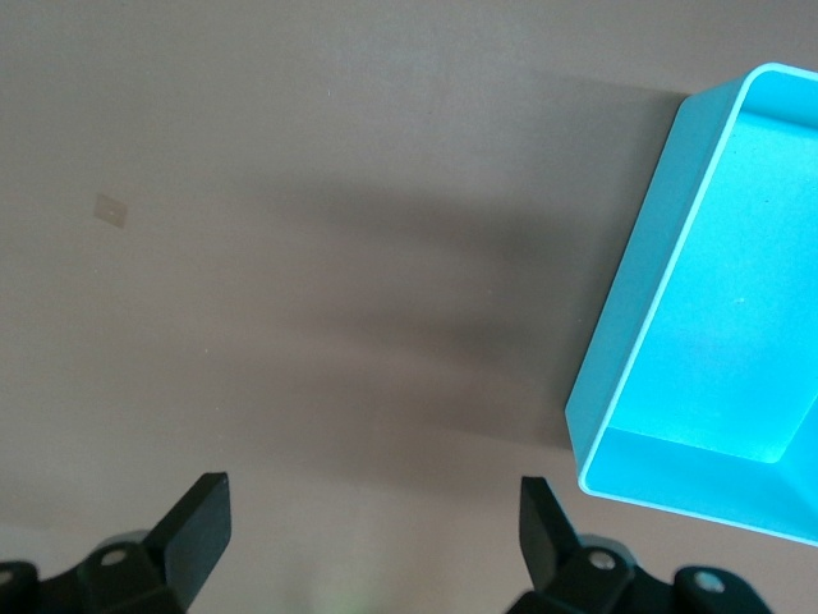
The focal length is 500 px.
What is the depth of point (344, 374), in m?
0.486
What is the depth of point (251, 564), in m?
0.580
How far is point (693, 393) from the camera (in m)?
0.468
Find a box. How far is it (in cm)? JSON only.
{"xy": [692, 412], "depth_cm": 47.5}
